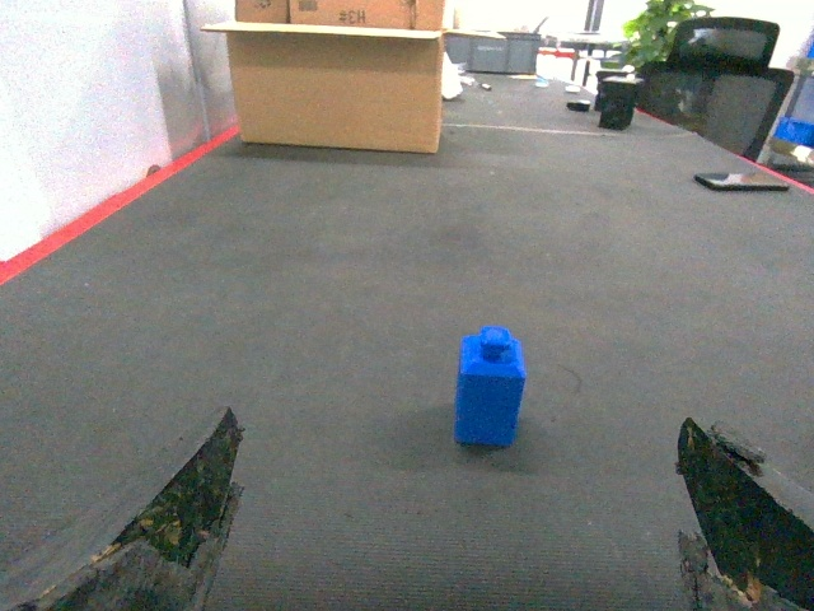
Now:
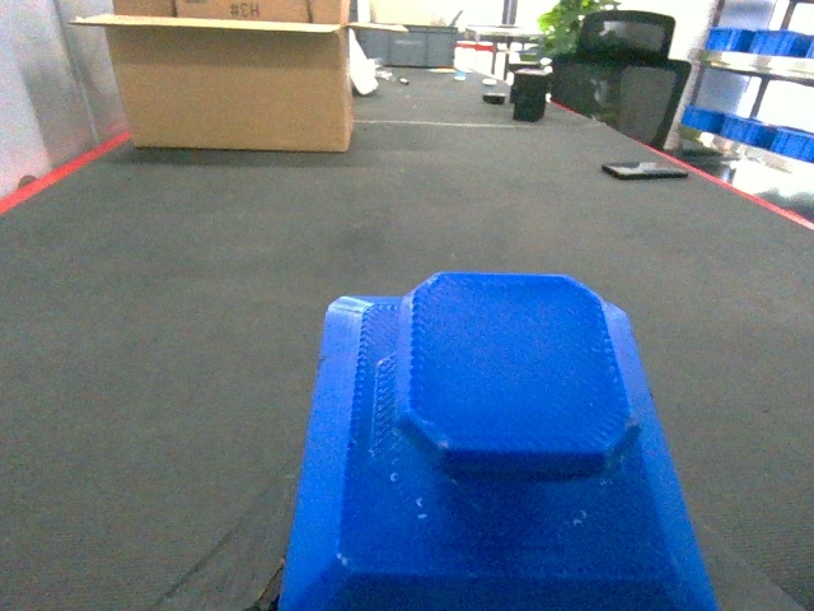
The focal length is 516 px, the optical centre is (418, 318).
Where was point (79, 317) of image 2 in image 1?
[212, 290]
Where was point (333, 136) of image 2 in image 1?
[425, 138]
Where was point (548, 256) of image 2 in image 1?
[642, 261]
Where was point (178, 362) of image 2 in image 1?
[302, 334]
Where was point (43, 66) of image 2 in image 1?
[172, 67]
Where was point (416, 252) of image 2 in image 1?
[511, 250]
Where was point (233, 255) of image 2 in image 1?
[340, 243]
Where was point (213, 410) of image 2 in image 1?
[336, 378]
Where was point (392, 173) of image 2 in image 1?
[482, 175]
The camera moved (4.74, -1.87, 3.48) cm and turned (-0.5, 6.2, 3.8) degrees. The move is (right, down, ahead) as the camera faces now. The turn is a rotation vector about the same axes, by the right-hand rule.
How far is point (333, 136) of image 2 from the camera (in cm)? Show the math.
Match in image 1: (425, 138)
Lens distortion: small
With the camera's turn undone = (425, 138) rotated by (0.5, -6.2, -3.8) degrees = (357, 134)
Shift in x = 357 - 333 = 24 px
Pixels from centre = 357 - 418 = -61 px
Depth = (focal length · move right - pixels from centre · move ahead) / shift = (516 · 4.74 - (-61) · 3.48) / 24 = (2445.84 - (-212.28)) / 24 = 2658.12 / 24 = 110.8 cm
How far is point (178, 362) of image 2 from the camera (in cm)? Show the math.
Match in image 1: (302, 334)
Lens distortion: small
With the camera's turn undone = (302, 334) rotated by (0.5, -6.2, -3.8) degrees = (243, 340)
Shift in x = 243 - 178 = 65 px
Pixels from centre = 243 - 418 = -175 px
Depth = (focal length · move right - pixels from centre · move ahead) / shift = (516 · 4.74 - (-175) · 3.48) / 65 = (2445.84 - (-609)) / 65 = 3054.84 / 65 = 47.0 cm
